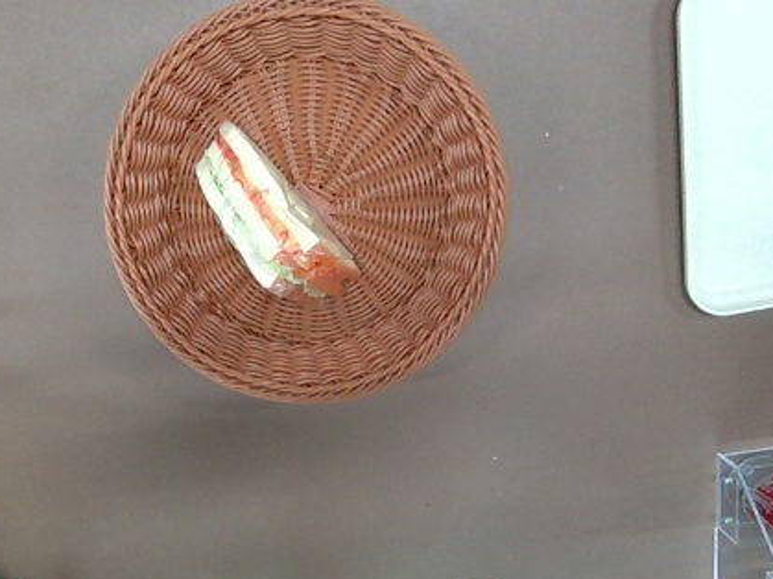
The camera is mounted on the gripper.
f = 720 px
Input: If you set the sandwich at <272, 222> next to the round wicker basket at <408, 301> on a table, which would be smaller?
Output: sandwich
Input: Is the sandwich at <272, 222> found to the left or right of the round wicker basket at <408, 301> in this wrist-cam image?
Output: left
